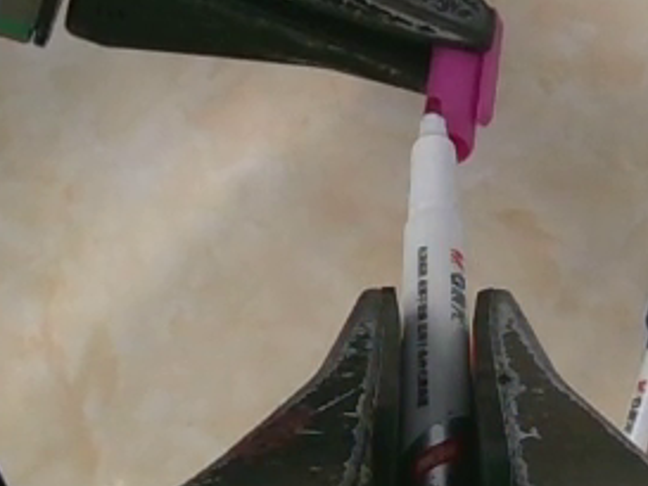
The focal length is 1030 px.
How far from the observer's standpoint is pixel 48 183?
383 mm

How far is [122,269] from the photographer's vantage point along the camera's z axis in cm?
36.0

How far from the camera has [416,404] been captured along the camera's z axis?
0.10m

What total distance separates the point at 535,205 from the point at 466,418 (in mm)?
214

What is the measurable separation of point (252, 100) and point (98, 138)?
0.198 feet

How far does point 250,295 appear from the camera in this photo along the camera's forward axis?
0.34 m

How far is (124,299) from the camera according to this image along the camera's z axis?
35.5cm

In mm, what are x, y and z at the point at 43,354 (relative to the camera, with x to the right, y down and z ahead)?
(-91, 36, 360)

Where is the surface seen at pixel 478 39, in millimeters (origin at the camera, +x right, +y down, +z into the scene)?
(32, -42, 207)

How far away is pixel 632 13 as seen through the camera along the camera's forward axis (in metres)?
0.32

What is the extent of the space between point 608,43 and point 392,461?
256 mm

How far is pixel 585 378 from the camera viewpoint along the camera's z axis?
288 mm

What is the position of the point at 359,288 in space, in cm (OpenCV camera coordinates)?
(1.2, 1.4, 32.4)

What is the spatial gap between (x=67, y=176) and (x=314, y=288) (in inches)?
4.26

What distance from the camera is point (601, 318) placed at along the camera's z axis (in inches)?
11.46

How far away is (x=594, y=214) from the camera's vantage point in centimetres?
30.1

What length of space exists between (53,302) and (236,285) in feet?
0.22
